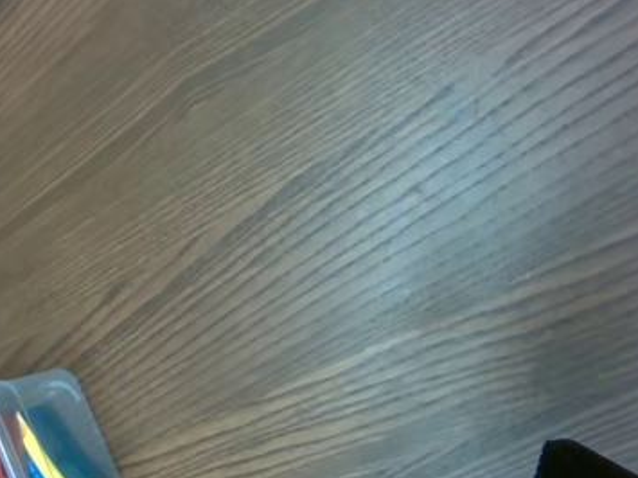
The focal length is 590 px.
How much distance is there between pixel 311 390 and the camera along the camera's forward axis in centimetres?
39.1

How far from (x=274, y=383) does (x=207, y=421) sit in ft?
0.20

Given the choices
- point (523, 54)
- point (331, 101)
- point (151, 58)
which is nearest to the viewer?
point (523, 54)

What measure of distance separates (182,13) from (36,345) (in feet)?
0.94

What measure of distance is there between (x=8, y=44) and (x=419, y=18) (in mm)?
328

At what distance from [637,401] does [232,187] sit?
27.4 centimetres

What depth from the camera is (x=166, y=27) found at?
1.367 feet

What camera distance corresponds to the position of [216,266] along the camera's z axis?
1.340 feet

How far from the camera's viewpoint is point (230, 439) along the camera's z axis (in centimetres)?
40.7

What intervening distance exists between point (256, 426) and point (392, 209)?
0.18m

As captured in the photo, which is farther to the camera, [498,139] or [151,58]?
[151,58]

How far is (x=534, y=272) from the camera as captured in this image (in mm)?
355

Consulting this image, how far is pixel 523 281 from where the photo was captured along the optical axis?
35.6 centimetres

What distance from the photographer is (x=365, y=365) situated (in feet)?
1.25

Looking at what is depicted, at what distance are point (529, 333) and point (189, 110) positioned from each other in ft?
0.88

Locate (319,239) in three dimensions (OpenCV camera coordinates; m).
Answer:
(-0.001, 0.001, 0.389)

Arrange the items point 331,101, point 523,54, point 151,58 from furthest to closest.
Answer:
point 151,58 → point 331,101 → point 523,54

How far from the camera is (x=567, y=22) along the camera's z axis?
0.35 m

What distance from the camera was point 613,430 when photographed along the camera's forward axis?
1.129 ft

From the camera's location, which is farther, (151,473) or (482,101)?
(151,473)

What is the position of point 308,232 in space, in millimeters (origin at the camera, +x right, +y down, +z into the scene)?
(-8, -4, 390)

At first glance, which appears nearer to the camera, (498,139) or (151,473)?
(498,139)

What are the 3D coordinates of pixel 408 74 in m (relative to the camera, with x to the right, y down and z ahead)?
(0.054, -0.101, 0.372)
